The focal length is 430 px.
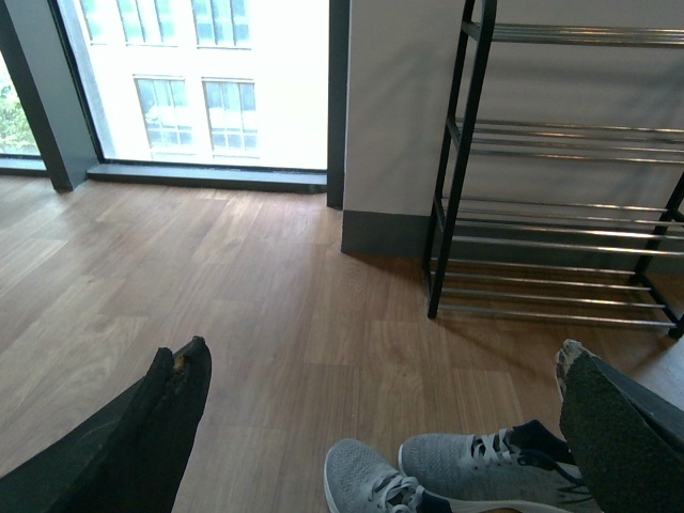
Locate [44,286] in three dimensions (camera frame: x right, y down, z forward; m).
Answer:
(-0.672, 0.057, 0.953)

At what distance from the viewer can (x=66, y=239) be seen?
3.727 feet

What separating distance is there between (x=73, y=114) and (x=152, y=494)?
1.69 meters

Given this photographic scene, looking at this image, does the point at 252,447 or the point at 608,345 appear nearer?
the point at 252,447

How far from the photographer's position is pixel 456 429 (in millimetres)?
653

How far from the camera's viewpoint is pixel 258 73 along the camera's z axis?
1.41 m

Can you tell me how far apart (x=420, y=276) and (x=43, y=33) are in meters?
1.34

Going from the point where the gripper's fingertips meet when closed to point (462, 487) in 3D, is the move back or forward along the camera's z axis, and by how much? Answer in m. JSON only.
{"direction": "forward", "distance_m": 0.421}

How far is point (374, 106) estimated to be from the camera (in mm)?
879

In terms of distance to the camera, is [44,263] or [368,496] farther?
[44,263]

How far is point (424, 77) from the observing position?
0.83m

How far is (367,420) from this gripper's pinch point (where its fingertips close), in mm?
609

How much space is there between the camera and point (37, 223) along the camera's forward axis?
1.22 metres

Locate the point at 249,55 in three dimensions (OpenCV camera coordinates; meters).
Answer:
(-0.303, -0.674, 1.385)

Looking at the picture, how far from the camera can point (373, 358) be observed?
76.9 cm

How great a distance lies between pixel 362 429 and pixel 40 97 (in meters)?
1.38

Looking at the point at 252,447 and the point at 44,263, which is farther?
the point at 44,263

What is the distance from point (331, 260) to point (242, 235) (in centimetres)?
27.8

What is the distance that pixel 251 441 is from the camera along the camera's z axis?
0.63 meters

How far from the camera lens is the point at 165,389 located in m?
0.08

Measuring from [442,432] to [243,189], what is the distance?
1.05 m

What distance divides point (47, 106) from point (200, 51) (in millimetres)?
503

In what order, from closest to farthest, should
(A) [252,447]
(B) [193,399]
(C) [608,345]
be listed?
(B) [193,399]
(A) [252,447]
(C) [608,345]

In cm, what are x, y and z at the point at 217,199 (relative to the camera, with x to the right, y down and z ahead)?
(-39.6, -19.8, 135.2)

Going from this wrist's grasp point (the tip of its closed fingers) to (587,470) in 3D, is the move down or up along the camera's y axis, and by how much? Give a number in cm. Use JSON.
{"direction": "down", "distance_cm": 2.1}

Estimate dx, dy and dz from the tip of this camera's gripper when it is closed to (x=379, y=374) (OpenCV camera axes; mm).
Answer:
(56, 174, 638)

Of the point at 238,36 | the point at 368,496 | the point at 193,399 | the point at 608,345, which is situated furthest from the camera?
the point at 238,36
